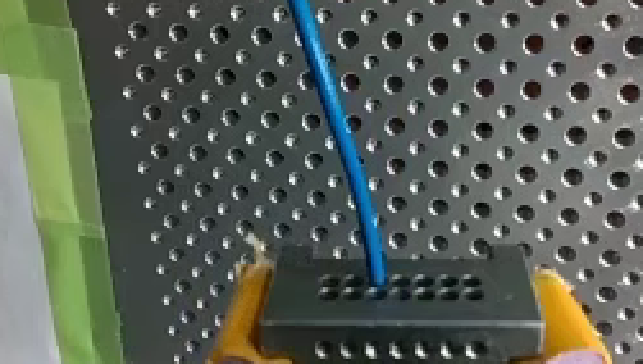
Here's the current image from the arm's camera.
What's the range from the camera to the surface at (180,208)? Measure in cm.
It's about 40.5 centimetres away.

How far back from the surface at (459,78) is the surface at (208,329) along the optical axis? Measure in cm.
By about 10.7 centimetres.

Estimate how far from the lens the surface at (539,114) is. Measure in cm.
It's about 32.9 centimetres away.

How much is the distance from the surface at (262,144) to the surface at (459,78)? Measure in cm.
Close to 10.2 centimetres.

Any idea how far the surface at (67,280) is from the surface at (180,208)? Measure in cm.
roughly 9.3 centimetres

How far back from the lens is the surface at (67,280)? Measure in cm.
About 45.0 centimetres.

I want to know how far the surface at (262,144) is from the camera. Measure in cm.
The camera is 37.4 centimetres from the surface at (262,144).

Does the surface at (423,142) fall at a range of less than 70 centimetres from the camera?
Yes.

